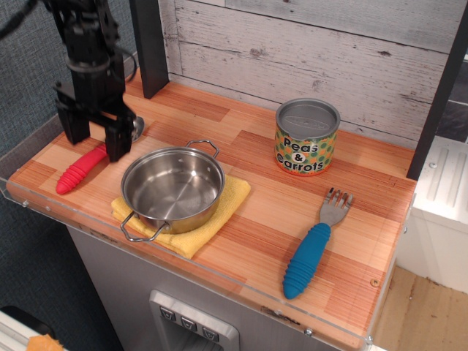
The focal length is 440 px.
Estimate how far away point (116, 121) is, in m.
0.45
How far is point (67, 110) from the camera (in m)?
0.47
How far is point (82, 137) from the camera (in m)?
0.51
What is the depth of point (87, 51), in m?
0.41
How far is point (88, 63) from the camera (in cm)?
41.5
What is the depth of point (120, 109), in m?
0.45
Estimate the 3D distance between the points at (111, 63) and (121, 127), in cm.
6.3
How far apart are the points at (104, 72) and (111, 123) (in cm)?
5.4
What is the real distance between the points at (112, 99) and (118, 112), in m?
0.02
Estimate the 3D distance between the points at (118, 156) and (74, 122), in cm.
6.5
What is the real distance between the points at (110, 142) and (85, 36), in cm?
10.8
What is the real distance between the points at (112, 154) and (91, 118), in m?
0.04
